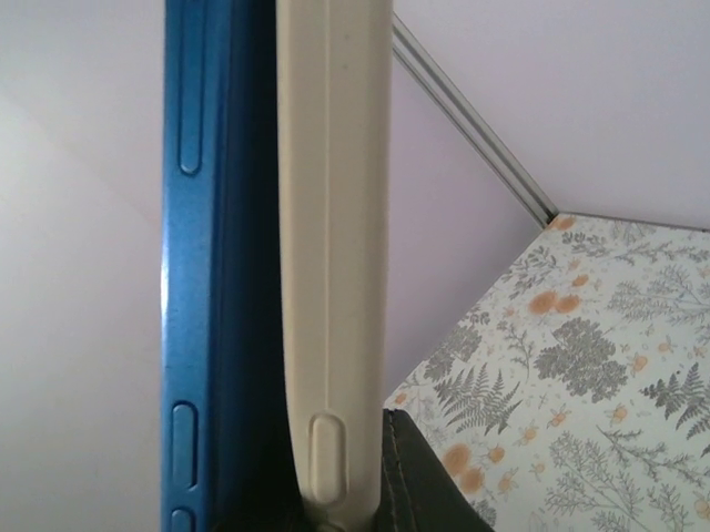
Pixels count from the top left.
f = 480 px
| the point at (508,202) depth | 80.9 cm |
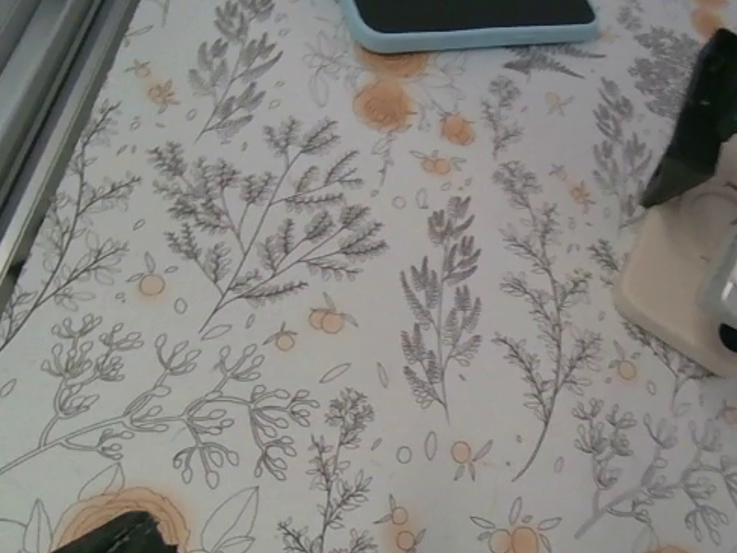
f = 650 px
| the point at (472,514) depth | 24.1 cm |
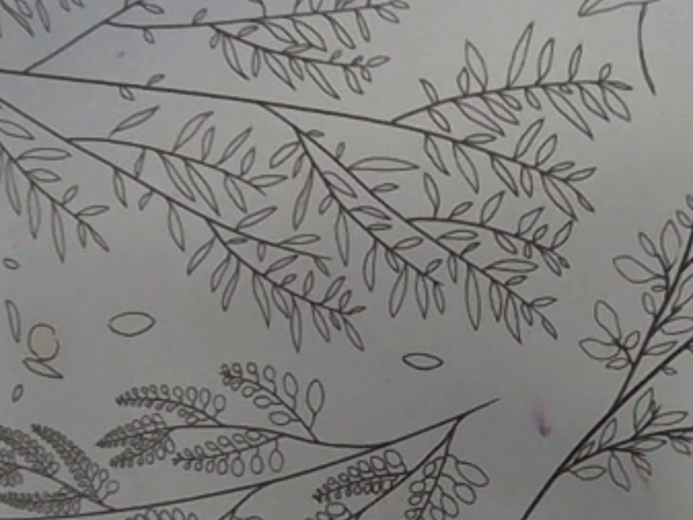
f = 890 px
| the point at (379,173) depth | 13.1 cm |
